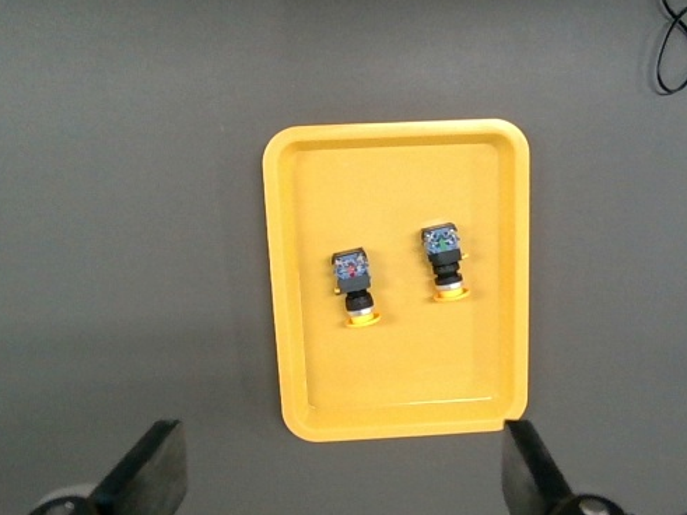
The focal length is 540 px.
Report the depth value at pixel x=423, y=213. No need to be exact.
57 centimetres.
Seen from the camera, which is farther off, pixel x=217, y=219 or pixel x=612, y=510?
Pixel x=217, y=219.
Please tell me the depth of pixel x=325, y=207 as seen from the camera. No need to be exact.
57 centimetres.
